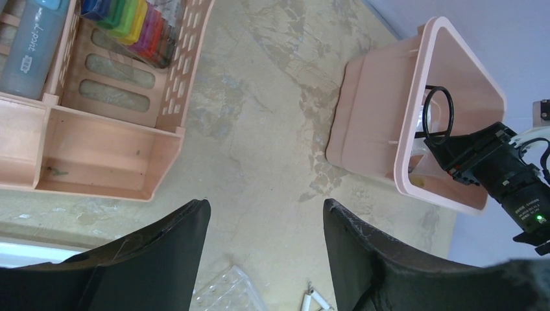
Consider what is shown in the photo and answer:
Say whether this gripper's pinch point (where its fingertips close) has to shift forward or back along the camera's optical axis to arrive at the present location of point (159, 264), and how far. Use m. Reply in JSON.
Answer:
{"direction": "back", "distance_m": 0.062}

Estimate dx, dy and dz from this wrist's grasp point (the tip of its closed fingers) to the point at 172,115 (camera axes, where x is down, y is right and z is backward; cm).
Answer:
(-6.2, -8.3, -9.0)

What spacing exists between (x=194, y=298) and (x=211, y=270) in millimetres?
36

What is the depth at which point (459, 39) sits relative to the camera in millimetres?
347

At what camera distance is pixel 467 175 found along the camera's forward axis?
0.413m

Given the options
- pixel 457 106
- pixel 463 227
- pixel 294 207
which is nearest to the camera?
pixel 294 207

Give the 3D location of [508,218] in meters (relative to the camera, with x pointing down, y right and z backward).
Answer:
(0.148, 0.566, -0.678)

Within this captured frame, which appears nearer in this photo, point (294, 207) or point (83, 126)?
point (83, 126)

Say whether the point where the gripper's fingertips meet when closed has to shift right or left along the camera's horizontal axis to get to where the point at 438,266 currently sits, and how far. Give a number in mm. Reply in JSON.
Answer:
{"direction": "right", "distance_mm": 43}

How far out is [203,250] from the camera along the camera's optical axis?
0.328m

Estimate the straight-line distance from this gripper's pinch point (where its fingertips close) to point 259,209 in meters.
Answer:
0.227

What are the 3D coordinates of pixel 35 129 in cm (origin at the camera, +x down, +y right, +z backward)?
(-2.2, -18.6, -21.0)

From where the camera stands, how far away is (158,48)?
0.819 ft

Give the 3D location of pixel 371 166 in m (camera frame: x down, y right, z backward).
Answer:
(0.010, 0.114, -0.345)

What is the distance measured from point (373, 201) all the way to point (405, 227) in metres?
0.143

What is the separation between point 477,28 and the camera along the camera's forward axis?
46.4cm

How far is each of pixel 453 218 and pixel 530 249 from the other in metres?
0.161

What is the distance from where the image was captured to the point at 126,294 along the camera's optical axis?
0.223ft

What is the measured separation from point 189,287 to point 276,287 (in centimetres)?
31.4

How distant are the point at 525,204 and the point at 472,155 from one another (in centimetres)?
8.9

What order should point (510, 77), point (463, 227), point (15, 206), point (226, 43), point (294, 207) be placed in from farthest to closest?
point (463, 227) → point (510, 77) → point (294, 207) → point (226, 43) → point (15, 206)

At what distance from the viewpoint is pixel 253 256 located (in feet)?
1.218

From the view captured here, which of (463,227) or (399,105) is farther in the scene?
(463,227)

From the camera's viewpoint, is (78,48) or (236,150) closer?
(78,48)

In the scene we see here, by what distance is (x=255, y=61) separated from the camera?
0.345 m

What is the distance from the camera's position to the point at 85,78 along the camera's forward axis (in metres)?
0.243

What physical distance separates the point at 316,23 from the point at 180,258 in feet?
1.255
